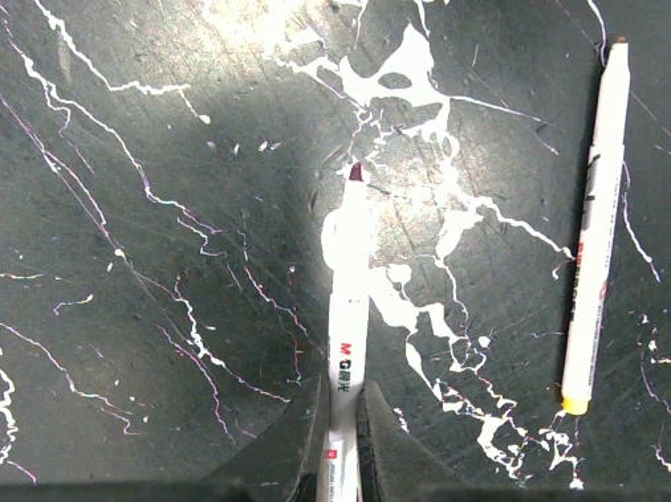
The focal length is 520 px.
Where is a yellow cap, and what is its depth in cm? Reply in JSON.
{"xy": [576, 407], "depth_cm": 20.0}
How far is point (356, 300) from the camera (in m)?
0.128
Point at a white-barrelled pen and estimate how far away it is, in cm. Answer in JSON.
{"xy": [608, 139], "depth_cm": 16.3}
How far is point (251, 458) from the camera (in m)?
0.087
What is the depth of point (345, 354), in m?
0.134
